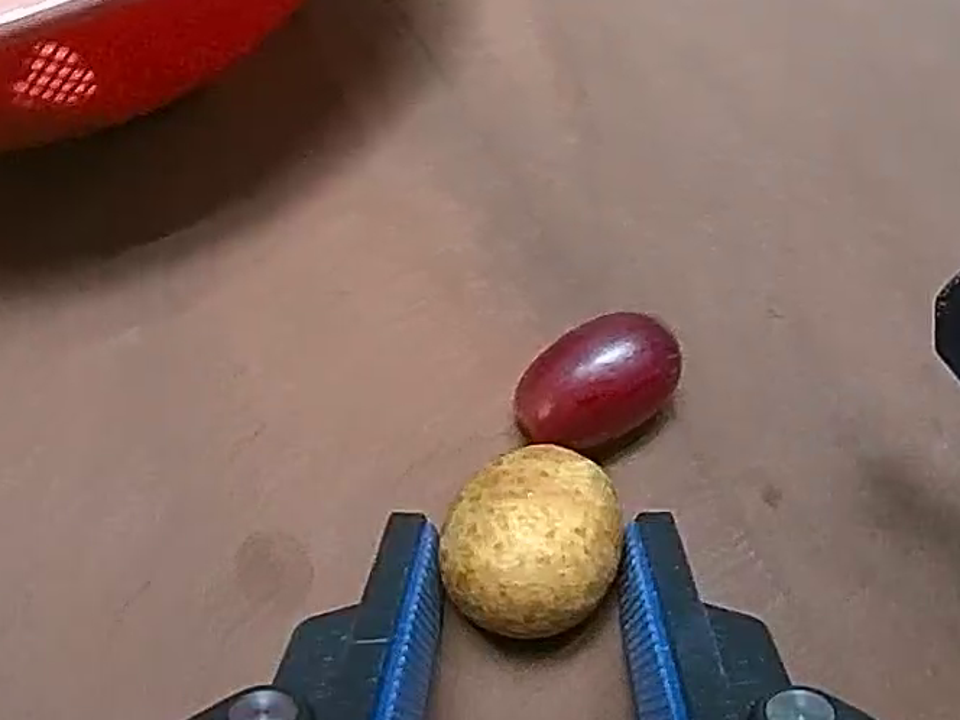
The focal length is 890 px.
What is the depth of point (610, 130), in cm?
19.2
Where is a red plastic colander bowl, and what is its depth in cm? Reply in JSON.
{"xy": [101, 45], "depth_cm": 14.2}
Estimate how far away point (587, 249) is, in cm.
17.1
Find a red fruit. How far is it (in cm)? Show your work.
Pixel: (607, 372)
Endpoints: (523, 428), (674, 337)
Span in the image = √((674 - 523)² + (428 - 337)²) = 176 px
Physical span ≈ 2.8 cm
Depth = focal length · physical span / span in the image = 890 · 2.8 / 176 = 14.2 cm
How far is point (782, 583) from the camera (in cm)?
13.4
